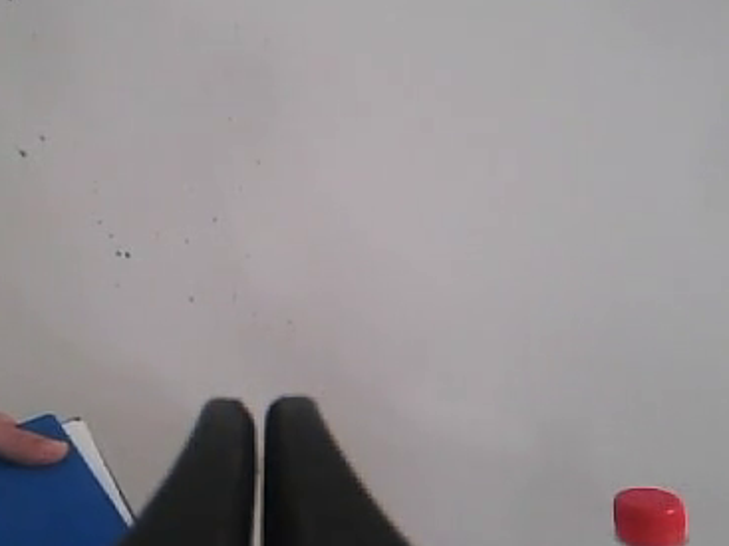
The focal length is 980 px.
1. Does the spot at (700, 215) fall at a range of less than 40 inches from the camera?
yes
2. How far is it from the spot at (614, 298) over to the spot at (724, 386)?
3.2 inches
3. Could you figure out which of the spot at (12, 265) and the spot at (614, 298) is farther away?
the spot at (12, 265)
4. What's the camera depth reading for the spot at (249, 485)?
3.8 inches
